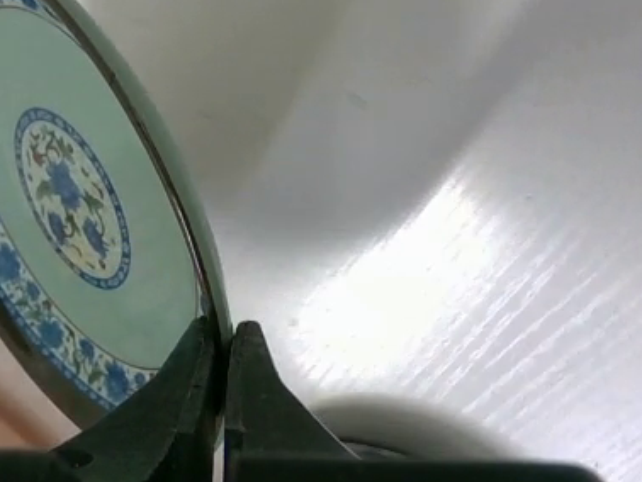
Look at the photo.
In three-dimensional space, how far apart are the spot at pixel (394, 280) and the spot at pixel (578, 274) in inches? Approximately 2.3 in
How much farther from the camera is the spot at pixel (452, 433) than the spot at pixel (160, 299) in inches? Approximately 3.3 in
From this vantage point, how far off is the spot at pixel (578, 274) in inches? Approximately 8.5 in
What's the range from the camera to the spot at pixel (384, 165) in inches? Approximately 9.0 in
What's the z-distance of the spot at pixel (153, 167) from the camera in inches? Approximately 5.6 in
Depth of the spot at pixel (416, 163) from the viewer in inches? Approximately 8.9 in
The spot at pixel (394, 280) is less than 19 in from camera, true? Yep
